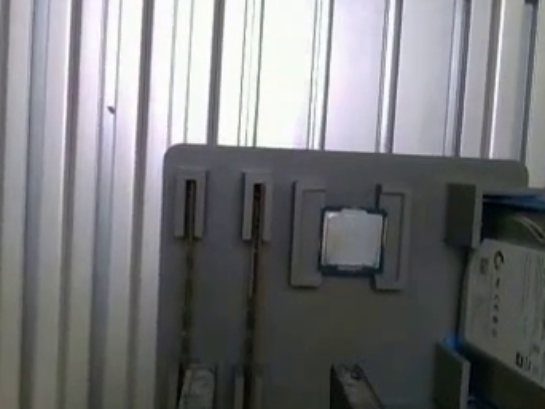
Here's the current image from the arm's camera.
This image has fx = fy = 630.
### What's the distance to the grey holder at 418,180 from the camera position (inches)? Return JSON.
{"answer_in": 14.1}

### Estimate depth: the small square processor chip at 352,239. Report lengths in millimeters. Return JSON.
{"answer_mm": 347}

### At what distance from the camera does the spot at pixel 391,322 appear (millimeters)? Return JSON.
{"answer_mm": 363}

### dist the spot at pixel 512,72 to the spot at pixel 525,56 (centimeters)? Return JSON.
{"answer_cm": 1.3}

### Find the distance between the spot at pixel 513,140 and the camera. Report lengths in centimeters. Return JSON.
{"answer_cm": 37.3}

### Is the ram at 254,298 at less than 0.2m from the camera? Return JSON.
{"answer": false}

